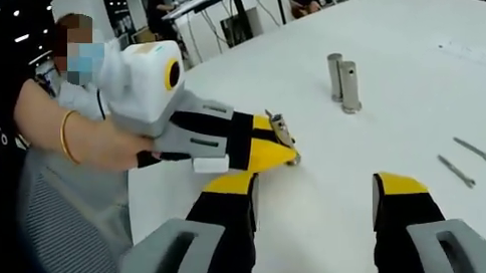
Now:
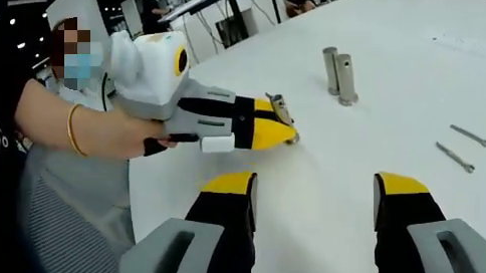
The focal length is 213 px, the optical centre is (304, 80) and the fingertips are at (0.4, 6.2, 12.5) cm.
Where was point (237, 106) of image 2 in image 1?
[234, 123]
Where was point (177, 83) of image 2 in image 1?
[168, 98]
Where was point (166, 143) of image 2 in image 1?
[159, 157]
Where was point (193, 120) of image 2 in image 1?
[185, 138]
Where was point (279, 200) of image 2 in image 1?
[280, 219]
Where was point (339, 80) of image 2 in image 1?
[343, 87]
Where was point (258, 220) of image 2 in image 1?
[259, 222]
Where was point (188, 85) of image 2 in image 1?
[183, 98]
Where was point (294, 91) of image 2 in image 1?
[297, 96]
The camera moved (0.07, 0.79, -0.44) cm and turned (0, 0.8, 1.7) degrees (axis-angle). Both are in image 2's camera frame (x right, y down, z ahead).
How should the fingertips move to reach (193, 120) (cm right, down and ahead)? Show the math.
Same point in image 1: (185, 138)
Lens distortion: too large to triangulate
Depth ≈ 17.0 cm
Right of the camera ≈ -10.0 cm
Down from the camera ≈ 3.7 cm
Offset = (right, down, depth) − fingertips = (-10.0, 3.7, 17.0) − (0.4, 6.2, 12.5) = (-10.4, -2.5, 4.5) cm
Between the fingers? no
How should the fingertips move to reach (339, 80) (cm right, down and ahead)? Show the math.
Same point in image 1: (343, 87)
Lens distortion: small
Without the rotation = (343, 87) rotated by (0, -0.8, -1.7) degrees = (340, 86)
Shift in y = 86 − 80 = 6 px, too small to triangulate
Depth ≈ 25.9 cm
Right of the camera = (x − centre x) × depth ÷ focal length = (339 − 304) × 25.9 ÷ 213 = 4.3 cm
Down from the camera = (y − centre y) × depth ÷ focal length = (80 − 80) × 25.9 ÷ 213 = 0.0 cm
Offset = (right, down, depth) − fingertips = (4.3, 0.0, 25.9) − (0.4, 6.2, 12.5) = (3.9, -6.2, 13.4) cm
Between the fingers? no
